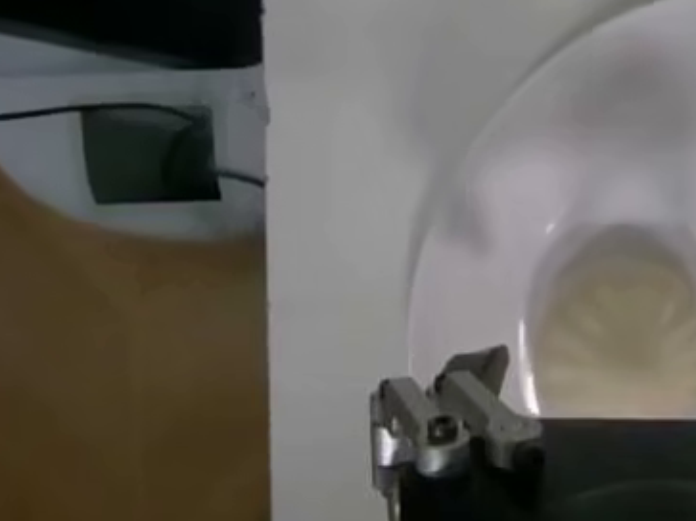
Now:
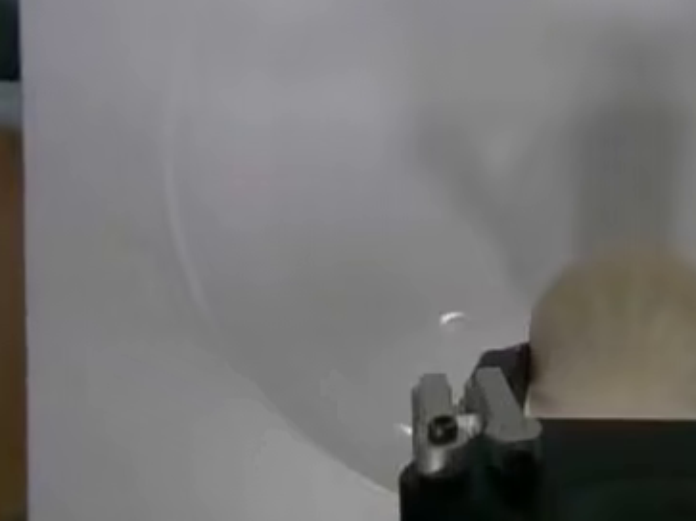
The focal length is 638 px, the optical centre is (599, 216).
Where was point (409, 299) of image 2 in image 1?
hidden
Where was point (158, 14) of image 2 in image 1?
[387, 236]
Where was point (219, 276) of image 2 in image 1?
hidden
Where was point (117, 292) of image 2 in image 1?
[355, 493]
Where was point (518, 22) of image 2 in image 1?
out of view
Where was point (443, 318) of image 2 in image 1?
hidden
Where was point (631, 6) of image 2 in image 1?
out of view
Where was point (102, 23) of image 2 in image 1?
[339, 247]
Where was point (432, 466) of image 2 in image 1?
on the gripper
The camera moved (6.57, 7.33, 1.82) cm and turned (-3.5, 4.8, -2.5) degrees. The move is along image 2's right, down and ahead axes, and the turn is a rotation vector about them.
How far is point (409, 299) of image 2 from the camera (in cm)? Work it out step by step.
Match in image 1: hidden, so can't triangulate
Estimated depth ≈ 28.4 cm
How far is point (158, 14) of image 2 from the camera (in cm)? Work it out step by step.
Match in image 1: (387, 236)
Lens distortion: small
Corrected for the turn = (387, 236) rotated by (3.5, -4.8, 2.5) degrees = (326, 186)
Shift in y = 186 - 14 = 172 px
Pixels from centre = 186 - 216 = -30 px
Depth = (focal length * move down - pixels from centre * move ahead) / shift = (638 * 7.33 - (-30) * 1.82) / 172 = (4676.54 - (-54.6)) / 172 = 4731.14 / 172 = 27.5 cm
